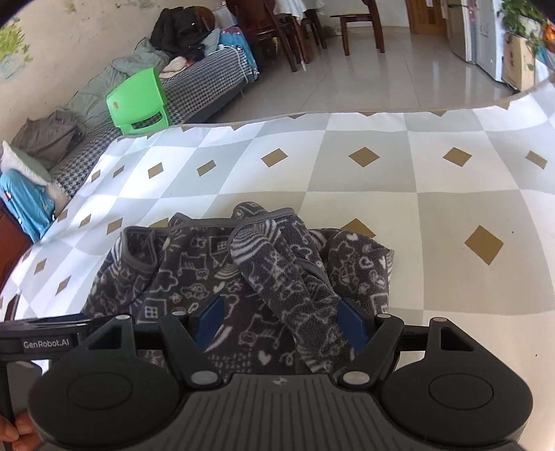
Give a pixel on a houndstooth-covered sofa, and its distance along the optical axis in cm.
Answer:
[205,86], 121.2 cm

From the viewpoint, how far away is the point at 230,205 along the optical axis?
0.405m

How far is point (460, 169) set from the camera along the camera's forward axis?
30.2cm

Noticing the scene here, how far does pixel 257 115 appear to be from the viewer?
133.5cm

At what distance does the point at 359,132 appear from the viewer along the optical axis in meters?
0.444

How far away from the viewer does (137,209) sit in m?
0.515

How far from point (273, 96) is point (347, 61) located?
948 millimetres

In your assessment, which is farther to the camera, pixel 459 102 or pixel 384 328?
pixel 459 102

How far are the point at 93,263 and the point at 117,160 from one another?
1.647 feet

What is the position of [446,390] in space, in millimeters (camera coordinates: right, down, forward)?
(40, 35, 44)

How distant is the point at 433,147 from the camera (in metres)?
0.355

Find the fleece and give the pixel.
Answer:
(291, 277)

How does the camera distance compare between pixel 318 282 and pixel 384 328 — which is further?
pixel 318 282

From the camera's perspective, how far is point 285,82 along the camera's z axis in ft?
5.390

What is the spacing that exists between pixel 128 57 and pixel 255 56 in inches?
41.37

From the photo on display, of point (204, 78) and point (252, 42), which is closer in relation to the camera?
point (204, 78)

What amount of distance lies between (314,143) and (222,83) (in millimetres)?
1245

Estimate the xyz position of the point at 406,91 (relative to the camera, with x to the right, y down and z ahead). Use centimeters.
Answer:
(75.3, -87.8, 119.3)

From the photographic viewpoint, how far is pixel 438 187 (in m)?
0.296
